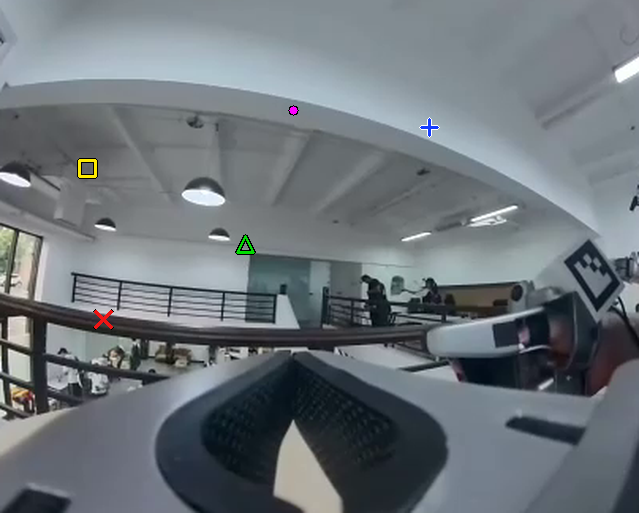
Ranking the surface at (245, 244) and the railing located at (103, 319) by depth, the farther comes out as the surface at (245, 244).
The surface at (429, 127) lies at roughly 1.49 meters from the camera.
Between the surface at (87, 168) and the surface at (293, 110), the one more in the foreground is the surface at (293, 110).
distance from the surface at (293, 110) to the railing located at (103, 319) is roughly 1.41 meters
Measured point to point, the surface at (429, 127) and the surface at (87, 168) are 6.07 meters apart.
